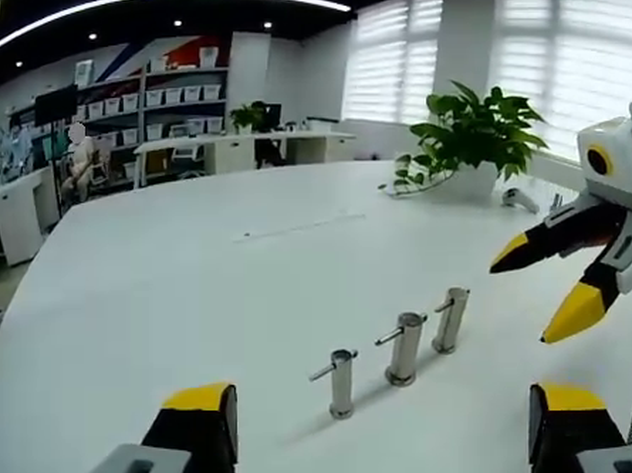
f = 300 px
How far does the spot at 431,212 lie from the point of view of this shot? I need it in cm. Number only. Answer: 66.9
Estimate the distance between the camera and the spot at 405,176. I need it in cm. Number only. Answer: 78.0
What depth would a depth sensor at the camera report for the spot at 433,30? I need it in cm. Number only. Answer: 262.2
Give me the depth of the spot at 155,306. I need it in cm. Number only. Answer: 32.5
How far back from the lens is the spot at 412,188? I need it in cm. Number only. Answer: 87.6
